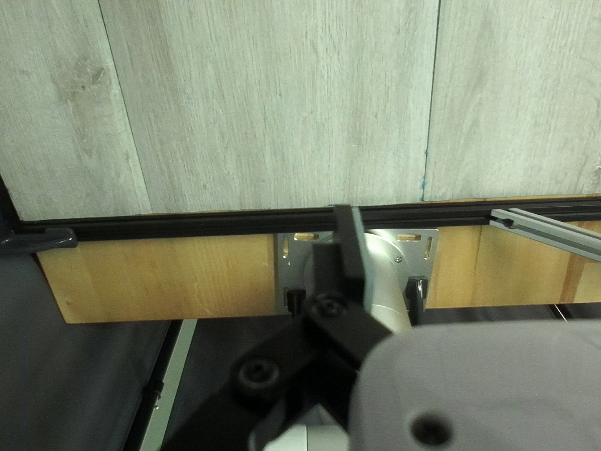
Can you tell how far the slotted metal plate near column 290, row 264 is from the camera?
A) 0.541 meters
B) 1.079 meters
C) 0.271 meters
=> A
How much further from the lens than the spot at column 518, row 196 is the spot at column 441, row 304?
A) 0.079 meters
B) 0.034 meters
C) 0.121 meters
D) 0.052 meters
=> A
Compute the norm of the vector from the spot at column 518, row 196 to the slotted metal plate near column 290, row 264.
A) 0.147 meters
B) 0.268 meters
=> B
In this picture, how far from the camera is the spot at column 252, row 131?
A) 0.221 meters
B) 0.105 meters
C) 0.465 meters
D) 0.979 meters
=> C
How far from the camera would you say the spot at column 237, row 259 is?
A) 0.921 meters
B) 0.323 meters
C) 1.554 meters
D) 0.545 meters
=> D
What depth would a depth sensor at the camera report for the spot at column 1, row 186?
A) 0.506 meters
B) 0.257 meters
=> A
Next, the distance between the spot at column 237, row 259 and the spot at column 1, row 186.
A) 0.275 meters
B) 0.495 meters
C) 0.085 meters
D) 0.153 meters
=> A
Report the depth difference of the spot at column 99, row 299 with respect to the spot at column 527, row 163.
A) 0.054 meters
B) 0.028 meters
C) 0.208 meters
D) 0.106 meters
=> D
